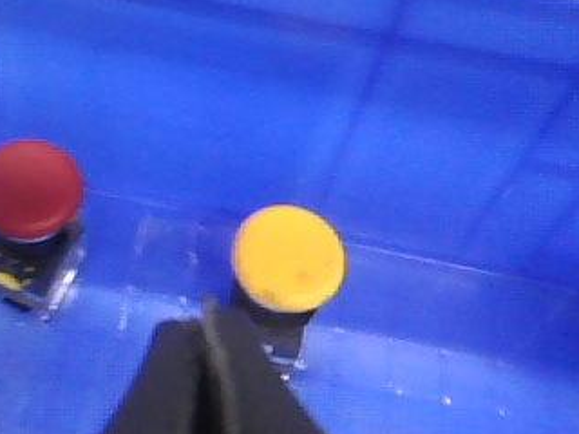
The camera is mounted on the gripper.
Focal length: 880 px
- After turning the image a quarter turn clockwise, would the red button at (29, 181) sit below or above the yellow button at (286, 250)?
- Above.
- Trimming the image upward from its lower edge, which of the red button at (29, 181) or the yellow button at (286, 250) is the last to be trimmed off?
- The red button.
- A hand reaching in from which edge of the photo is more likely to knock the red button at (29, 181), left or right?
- Left.
